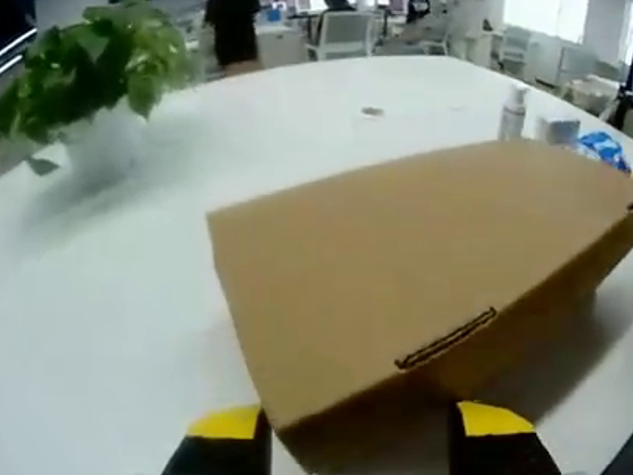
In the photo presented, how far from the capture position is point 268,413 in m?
0.08

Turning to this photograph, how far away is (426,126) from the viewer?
0.52m

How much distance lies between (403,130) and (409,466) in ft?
1.57

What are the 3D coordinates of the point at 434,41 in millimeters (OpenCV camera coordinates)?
(1145, -2095, 2855)

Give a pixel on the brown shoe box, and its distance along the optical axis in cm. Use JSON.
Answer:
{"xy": [420, 265], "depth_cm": 11.6}

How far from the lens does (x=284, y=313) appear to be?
4.34 inches

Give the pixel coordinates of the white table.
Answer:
[53, 343]

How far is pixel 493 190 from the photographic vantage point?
0.16m

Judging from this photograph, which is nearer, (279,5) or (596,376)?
(596,376)

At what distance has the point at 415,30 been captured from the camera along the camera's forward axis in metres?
2.80

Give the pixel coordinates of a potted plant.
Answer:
[100, 70]

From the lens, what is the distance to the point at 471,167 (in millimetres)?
187

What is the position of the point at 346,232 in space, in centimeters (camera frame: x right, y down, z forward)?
(1.3, -0.2, 14.5)

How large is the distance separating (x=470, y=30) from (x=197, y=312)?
3.99 metres

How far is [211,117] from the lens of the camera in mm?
641

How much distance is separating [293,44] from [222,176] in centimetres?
281.2

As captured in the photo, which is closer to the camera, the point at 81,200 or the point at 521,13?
the point at 81,200

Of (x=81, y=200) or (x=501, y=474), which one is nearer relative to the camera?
(x=501, y=474)

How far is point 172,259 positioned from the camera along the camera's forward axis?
12.26 inches

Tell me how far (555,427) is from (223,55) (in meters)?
2.93
